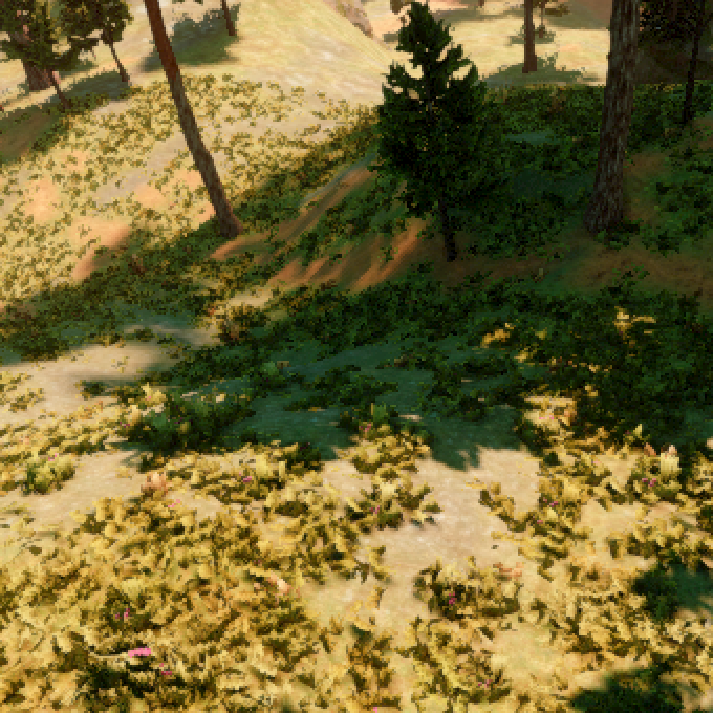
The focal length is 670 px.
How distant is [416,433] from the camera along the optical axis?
32.4 feet

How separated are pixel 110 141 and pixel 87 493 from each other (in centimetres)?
2797

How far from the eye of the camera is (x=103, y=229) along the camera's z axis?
29.6m

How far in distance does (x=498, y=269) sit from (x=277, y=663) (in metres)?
14.2

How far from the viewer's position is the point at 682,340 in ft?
45.6

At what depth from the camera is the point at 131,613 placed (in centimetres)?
620

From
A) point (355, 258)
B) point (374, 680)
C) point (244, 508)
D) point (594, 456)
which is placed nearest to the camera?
point (374, 680)

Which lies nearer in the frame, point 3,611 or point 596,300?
point 3,611

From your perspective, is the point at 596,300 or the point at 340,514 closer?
the point at 340,514

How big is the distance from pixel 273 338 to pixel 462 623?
47.0 feet

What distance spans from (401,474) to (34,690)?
15.6ft

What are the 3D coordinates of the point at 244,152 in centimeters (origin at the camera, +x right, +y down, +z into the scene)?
(-517, -893, 3227)

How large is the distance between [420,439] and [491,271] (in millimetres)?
10041

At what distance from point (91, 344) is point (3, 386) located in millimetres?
3702

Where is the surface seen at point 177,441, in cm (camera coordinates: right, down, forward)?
(-266, 129, 971)

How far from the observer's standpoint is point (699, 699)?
6.30 metres

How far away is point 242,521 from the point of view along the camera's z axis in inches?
287

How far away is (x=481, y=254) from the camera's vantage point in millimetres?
19383

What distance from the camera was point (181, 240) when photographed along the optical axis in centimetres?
2874

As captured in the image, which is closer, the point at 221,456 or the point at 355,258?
the point at 221,456

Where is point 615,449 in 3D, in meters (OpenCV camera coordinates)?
(3.92, 1.48, 10.29)

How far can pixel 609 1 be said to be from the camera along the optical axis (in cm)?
6413

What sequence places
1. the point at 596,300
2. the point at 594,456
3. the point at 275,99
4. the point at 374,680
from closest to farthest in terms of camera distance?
the point at 374,680 → the point at 594,456 → the point at 596,300 → the point at 275,99
